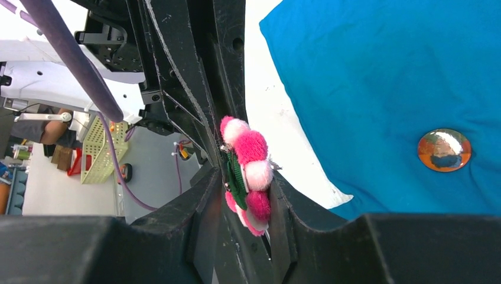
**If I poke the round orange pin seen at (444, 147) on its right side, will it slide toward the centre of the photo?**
yes

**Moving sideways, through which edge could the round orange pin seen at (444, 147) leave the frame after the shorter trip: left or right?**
right

